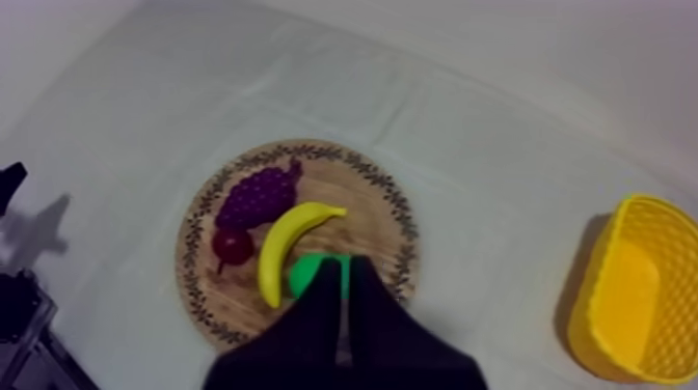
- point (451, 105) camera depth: 58.6 centimetres.
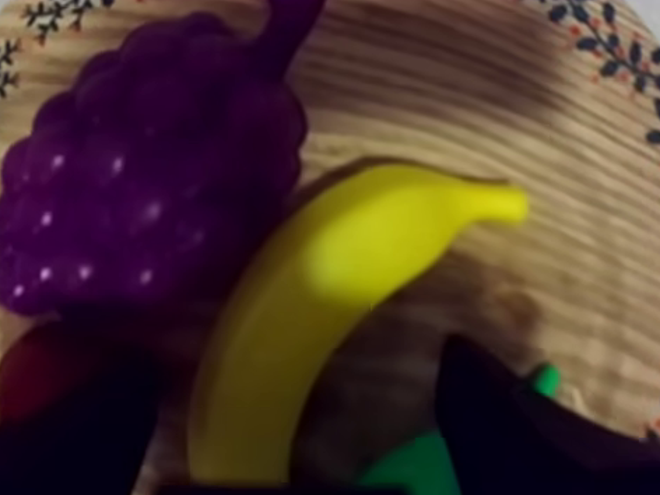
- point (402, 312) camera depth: 16.4 centimetres.
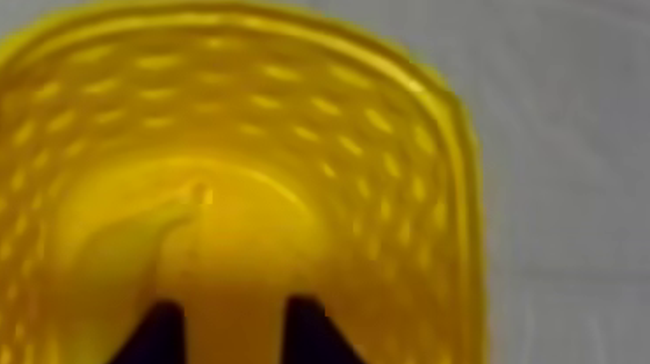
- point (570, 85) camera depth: 40.4 centimetres.
